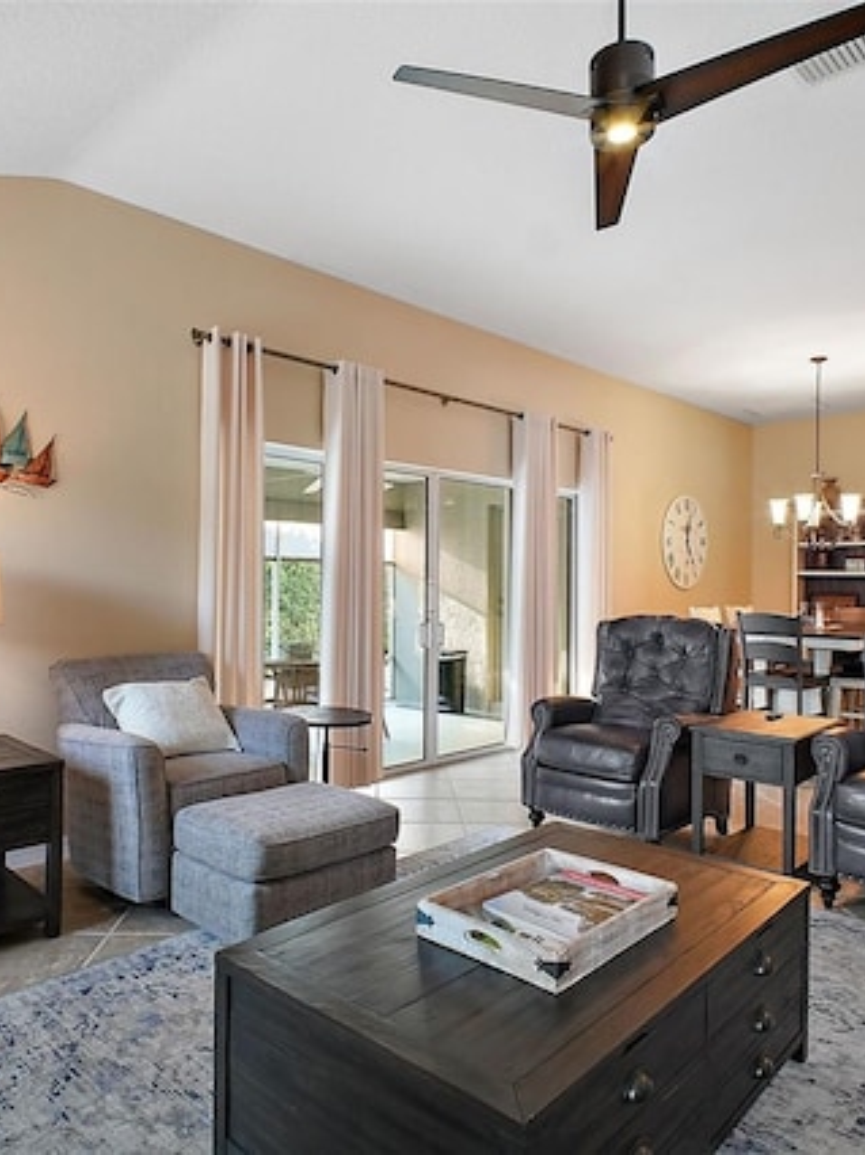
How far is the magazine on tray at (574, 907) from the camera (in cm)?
195.8
